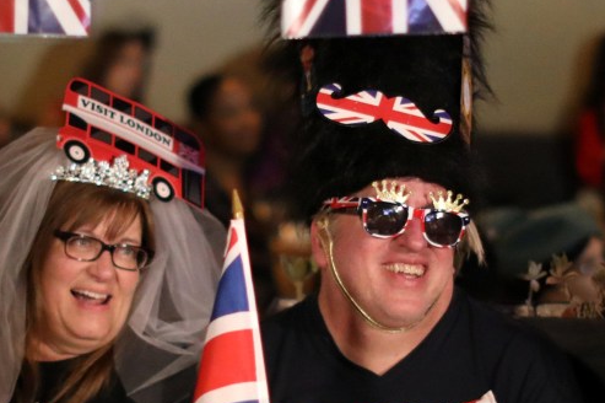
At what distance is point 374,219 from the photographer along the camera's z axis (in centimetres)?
581

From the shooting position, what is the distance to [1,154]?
6.35m

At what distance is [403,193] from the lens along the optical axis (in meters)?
5.87

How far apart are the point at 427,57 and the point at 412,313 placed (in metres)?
0.78

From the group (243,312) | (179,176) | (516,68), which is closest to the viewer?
(243,312)

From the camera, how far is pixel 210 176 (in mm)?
7121

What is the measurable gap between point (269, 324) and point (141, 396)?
0.37m

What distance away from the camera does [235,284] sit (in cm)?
540

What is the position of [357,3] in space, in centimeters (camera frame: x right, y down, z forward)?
(12, -45, 632)

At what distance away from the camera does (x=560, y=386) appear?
591cm

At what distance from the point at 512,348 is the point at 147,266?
871 mm

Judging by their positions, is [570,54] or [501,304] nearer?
[501,304]

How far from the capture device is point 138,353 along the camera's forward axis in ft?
20.4

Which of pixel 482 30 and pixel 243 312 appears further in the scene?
pixel 482 30

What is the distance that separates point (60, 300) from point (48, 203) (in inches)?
8.9

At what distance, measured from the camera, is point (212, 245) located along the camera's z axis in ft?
21.8

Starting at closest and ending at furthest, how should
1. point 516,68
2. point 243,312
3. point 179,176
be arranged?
point 243,312
point 179,176
point 516,68

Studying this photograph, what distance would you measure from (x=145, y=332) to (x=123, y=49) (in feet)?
24.4

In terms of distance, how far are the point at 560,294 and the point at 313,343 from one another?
1.36 metres

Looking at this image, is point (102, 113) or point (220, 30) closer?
point (102, 113)

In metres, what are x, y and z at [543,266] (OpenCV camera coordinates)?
(0.66, 0.18, 7.70)

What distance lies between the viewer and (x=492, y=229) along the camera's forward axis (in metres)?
9.06

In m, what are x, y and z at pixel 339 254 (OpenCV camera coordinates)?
(0.08, 0.11, 6.00)
